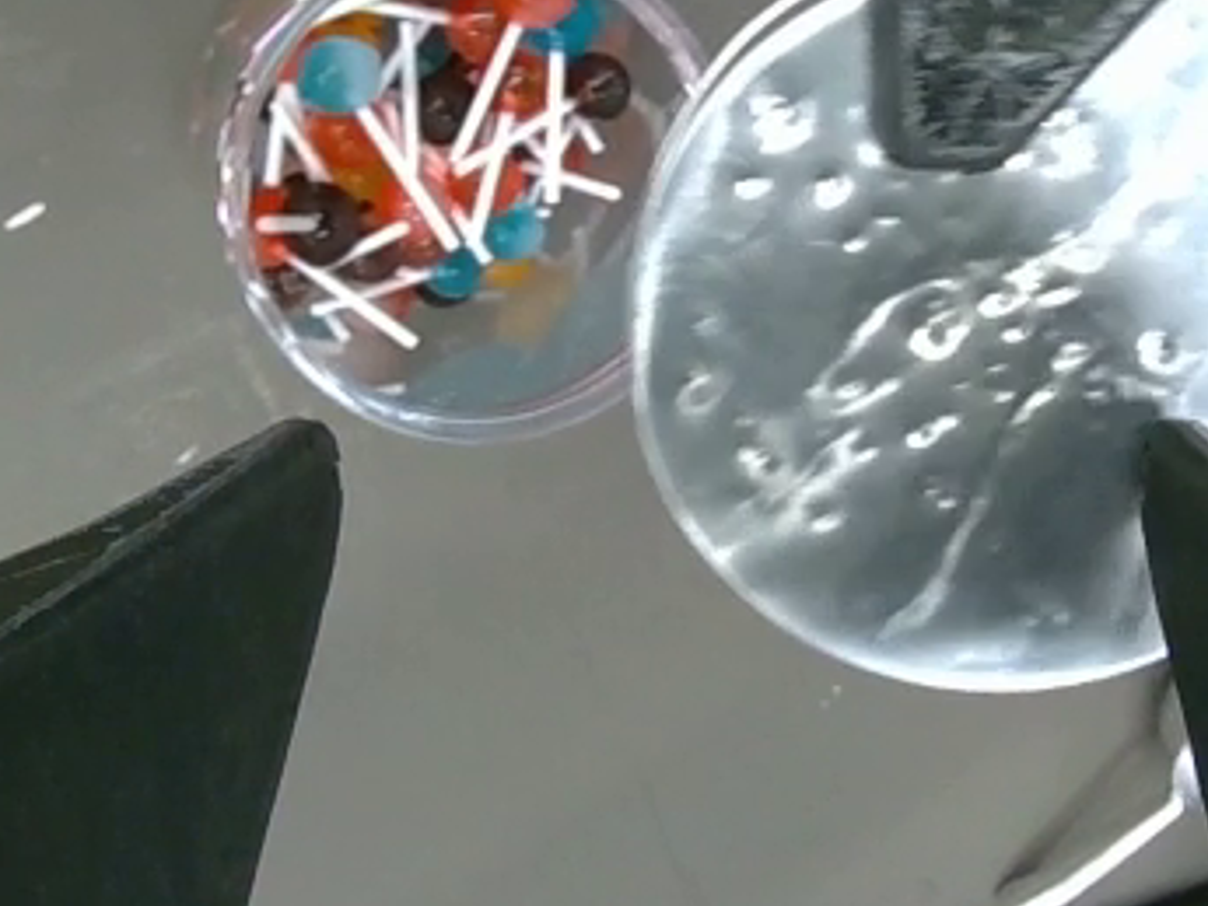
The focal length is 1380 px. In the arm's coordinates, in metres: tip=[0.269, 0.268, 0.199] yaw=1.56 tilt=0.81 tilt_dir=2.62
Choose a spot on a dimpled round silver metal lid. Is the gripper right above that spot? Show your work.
Dimpled round silver metal lid: pixel (901, 372)
Spot straight below the gripper: (725, 440)
Error right in the image: about 0.017 m
Error up in the image: about 0.008 m
Image right, in the arm's axes = (cos(yaw), sin(yaw)) = (cos(1.56), sin(1.56)) = (0.011, 1.000)
Image up, in the arm's axes = (-sin(yaw), cos(yaw)) = (-1.000, 0.011)
Move = error right * image right + error up * image up = 0.017 * (0.011, 1.000) + 0.008 * (-1.000, 0.011) = (-0.008, 0.017) m
Target = tip + move = (0.269, 0.268) + (-0.008, 0.017) = (0.261, 0.285) m
Distance to move = sqrt((-0.008)^2 + 0.017^2) = 0.019 m
Lined up (within 0.02 m)? 0.019 < 0.02, so yes
